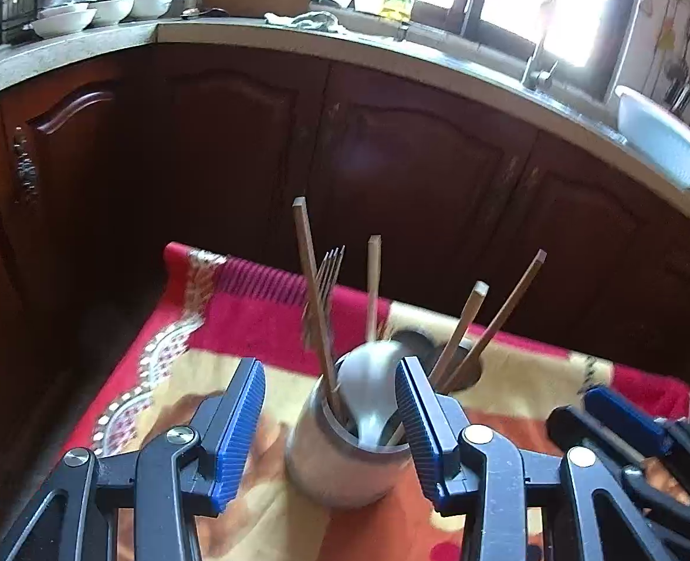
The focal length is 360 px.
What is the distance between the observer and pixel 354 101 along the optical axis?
0.618 metres

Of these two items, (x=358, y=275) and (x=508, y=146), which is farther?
(x=358, y=275)

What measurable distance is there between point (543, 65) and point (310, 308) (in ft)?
3.466

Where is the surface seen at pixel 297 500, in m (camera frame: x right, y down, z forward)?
(-0.041, 0.196, 0.277)

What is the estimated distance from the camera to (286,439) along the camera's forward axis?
1.044 feet

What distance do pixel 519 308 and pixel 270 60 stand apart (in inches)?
30.95

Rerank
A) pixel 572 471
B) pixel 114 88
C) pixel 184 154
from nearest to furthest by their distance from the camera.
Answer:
1. pixel 572 471
2. pixel 114 88
3. pixel 184 154

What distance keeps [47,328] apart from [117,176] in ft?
1.213

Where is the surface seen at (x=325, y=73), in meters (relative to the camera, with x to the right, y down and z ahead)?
(-0.034, -0.383, 0.592)

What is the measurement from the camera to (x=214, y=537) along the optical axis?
0.764 ft

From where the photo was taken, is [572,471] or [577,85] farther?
[577,85]

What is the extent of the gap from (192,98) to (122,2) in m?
0.393

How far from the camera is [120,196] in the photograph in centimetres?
70.4

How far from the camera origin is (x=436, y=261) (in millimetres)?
794

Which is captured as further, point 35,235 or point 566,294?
point 566,294

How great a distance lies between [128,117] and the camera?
0.629m

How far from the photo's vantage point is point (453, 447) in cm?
7.7

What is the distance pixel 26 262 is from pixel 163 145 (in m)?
0.427

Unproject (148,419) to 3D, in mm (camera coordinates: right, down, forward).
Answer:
(-192, 139, 300)

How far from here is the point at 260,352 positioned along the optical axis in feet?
1.210

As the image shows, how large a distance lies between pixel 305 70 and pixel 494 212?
0.470 m

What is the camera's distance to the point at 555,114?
1.726ft

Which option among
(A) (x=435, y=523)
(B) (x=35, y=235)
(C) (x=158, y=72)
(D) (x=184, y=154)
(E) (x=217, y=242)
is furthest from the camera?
(E) (x=217, y=242)
